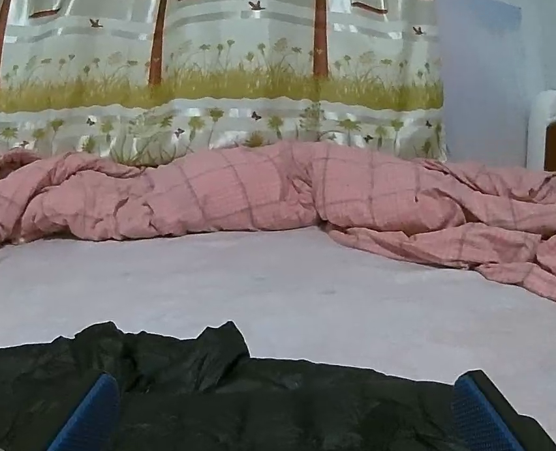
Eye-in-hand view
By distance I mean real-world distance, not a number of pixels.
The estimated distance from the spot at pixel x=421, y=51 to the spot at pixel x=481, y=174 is 0.560 meters.
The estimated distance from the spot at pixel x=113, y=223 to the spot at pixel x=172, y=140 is 0.352 meters.
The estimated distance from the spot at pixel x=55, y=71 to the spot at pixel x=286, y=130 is 0.745 meters.
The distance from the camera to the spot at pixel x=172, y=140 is 1.119 meters.
